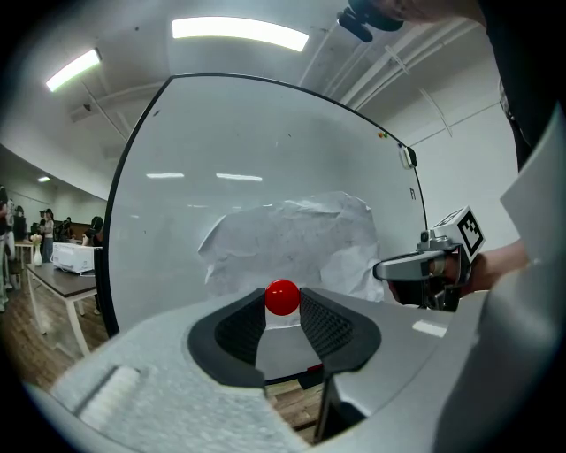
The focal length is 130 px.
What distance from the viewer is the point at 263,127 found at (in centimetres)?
29.5

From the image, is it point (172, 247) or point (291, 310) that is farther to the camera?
point (172, 247)

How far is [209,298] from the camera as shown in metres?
0.216

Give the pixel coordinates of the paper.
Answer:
[292,241]

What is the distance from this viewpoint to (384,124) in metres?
1.178

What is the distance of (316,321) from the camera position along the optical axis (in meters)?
0.077

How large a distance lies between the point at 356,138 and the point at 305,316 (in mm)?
554

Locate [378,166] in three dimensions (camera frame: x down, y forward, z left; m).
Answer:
(-0.217, 0.411, -0.353)

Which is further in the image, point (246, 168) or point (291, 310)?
point (246, 168)

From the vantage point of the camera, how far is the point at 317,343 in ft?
0.238

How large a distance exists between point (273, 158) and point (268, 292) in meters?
0.277

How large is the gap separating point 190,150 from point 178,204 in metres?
0.126

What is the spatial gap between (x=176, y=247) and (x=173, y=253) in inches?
0.52

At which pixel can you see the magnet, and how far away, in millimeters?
[282, 298], 97 millimeters

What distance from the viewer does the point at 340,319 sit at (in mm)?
55

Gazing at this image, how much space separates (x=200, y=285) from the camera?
0.707ft

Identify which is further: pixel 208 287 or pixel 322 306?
pixel 208 287

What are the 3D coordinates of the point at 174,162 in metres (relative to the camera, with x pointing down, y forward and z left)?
(-0.135, 0.226, 0.233)

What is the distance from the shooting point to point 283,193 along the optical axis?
0.925ft
